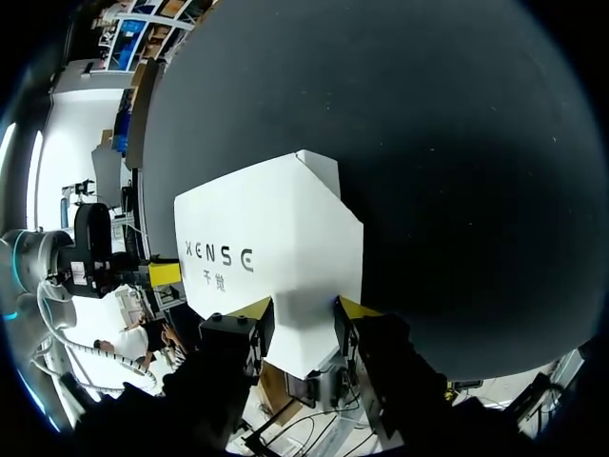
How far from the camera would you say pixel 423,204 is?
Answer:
100 millimetres
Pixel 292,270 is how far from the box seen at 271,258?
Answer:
16 millimetres
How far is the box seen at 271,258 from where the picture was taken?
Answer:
113 millimetres
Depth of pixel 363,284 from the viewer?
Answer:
128 millimetres
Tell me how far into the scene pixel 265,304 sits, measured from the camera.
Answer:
99 millimetres
